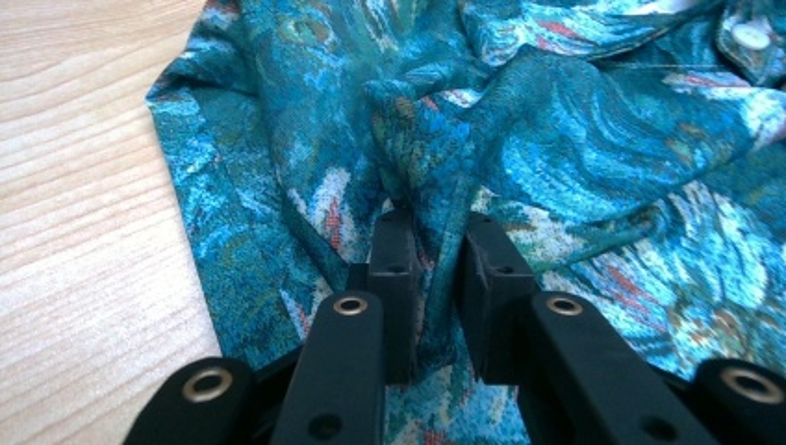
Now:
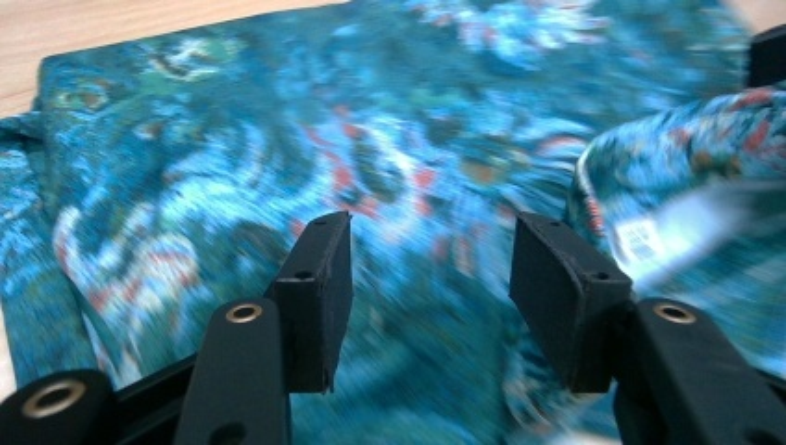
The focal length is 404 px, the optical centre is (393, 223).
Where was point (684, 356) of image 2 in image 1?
on the gripper
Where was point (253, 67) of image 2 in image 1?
out of view
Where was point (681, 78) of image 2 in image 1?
out of view
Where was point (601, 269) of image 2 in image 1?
on the gripper
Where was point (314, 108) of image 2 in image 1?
out of view
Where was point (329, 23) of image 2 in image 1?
out of view
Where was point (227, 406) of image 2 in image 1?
on the gripper
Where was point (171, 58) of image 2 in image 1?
out of view
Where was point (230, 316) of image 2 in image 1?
on the gripper
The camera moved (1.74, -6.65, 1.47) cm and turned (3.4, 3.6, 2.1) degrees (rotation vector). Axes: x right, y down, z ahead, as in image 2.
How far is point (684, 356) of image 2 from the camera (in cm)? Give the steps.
Same point in image 1: it moves with the camera, so can't triangulate
Depth ≈ 5.7 cm
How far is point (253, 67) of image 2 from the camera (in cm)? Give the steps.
Same point in image 1: out of view, so can't triangulate
Depth ≈ 18.1 cm
